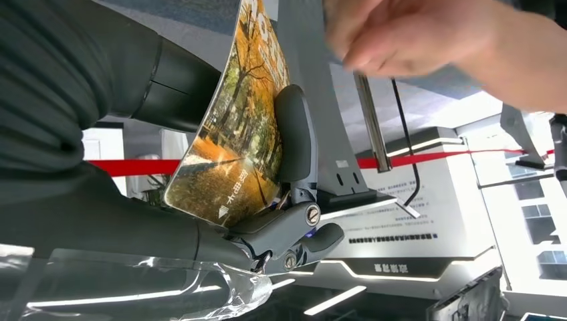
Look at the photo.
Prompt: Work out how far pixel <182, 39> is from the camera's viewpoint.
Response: 65.5 in

